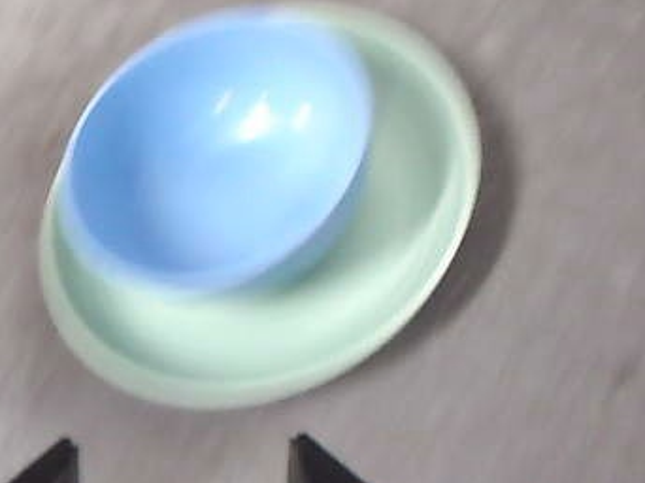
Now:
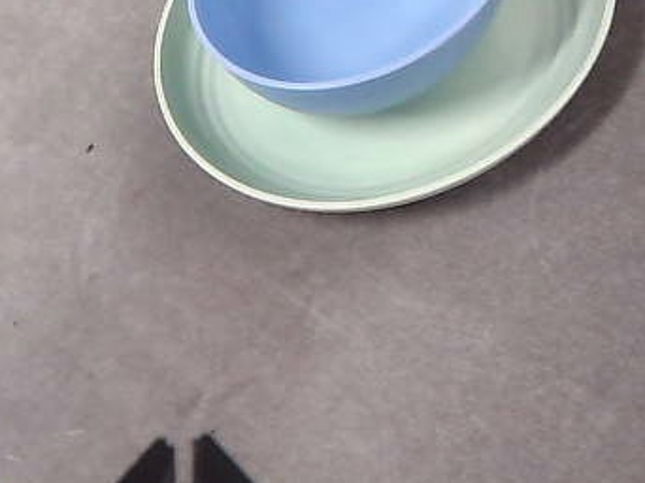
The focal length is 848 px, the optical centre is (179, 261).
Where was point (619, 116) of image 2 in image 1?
[502, 271]
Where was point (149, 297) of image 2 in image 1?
out of view
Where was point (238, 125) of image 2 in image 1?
[137, 308]
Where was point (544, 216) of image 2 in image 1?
[444, 382]
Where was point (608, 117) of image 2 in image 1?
[491, 274]
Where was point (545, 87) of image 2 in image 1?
[427, 251]
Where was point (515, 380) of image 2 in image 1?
out of view
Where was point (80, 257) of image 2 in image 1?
out of view
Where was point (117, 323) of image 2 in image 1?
out of view
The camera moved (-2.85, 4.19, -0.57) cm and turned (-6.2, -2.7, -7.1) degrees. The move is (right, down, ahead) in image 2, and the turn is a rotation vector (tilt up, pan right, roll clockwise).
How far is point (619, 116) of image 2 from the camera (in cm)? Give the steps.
Match in image 1: (502, 271)
Lens distortion: small
Without the rotation = (502, 271) rotated by (6.2, 2.7, 7.1) degrees = (551, 222)
Disparity in y = 222 - 116 = 106 px
Pixels from centre = 222 - 261 = -39 px
Depth = (focal length × move down - pixels from centre × move ahead) / disparity = (848 × 4.19 - (-39) × (-0.57)) / 106 = (3553.12 - 22.23) / 106 = 3530.89 / 106 = 33.3 cm
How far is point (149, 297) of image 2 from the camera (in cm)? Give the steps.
Match in image 1: out of view, so can't triangulate
Depth ≈ 38.6 cm
